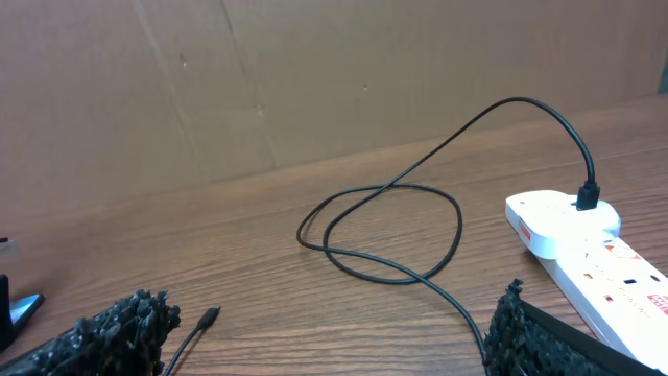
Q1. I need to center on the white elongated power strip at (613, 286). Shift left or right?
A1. right

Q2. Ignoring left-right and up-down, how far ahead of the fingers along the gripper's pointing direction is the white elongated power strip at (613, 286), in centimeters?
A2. 12.5 cm

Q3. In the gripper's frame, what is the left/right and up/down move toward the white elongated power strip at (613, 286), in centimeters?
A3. right: 20.8 cm, down: 10.0 cm

